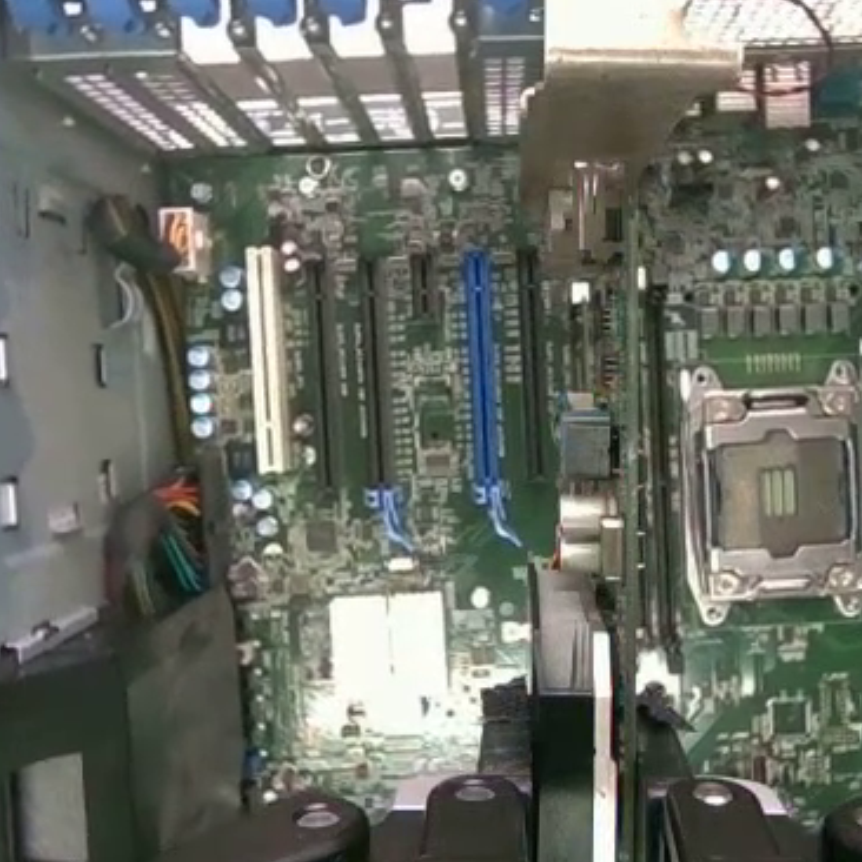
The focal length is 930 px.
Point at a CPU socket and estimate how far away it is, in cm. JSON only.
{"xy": [778, 474], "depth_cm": 36.7}
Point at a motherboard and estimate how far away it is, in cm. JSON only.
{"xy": [422, 408], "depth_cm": 36.4}
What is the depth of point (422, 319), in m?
0.363
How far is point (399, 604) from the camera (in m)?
0.362
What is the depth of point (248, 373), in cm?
36.1
